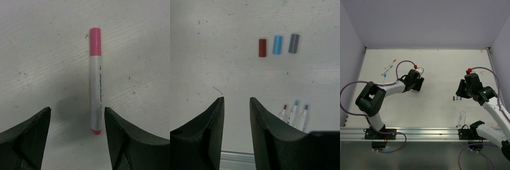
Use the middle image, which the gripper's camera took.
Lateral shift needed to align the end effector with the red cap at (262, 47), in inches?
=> Roughly 1.7 inches right.
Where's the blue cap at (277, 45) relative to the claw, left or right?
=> Right!
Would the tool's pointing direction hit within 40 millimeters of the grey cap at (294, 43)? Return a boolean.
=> false
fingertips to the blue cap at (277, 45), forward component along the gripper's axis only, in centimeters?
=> Around 12.4 centimeters forward.
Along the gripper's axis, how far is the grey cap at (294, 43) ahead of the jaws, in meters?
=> 0.120 meters along the approach axis.
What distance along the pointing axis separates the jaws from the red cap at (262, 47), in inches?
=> Roughly 5.0 inches.
